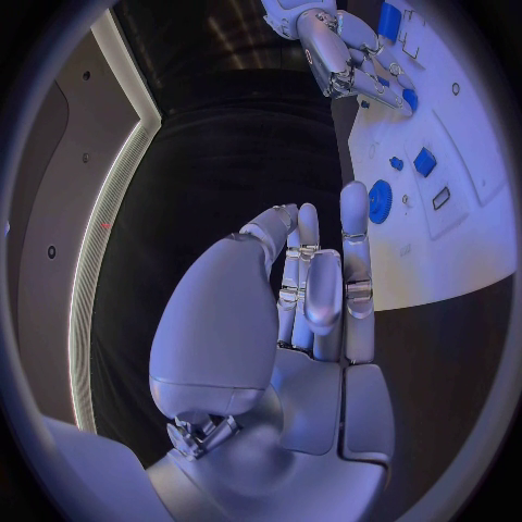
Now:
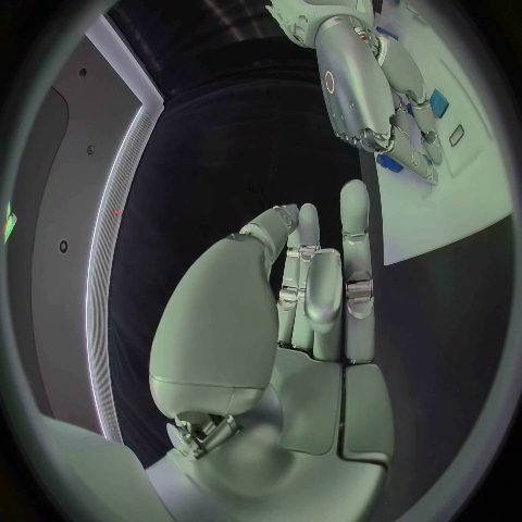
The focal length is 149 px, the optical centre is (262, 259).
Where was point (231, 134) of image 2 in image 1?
[223, 163]
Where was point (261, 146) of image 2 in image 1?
[251, 178]
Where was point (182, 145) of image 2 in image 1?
[175, 167]
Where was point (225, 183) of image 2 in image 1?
[214, 212]
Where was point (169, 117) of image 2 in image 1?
[165, 136]
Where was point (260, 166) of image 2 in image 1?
[249, 199]
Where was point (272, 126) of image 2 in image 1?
[263, 159]
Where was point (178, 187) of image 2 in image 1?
[169, 210]
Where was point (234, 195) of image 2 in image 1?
[222, 226]
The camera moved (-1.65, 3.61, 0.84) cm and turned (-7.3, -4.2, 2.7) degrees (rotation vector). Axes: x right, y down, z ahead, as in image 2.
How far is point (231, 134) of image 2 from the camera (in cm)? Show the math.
In image 1: (223, 163)
Lens distortion: too large to triangulate
Depth ≈ 70.6 cm
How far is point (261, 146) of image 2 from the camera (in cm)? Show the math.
In image 1: (251, 178)
Lens distortion: too large to triangulate
Depth ≈ 66.1 cm
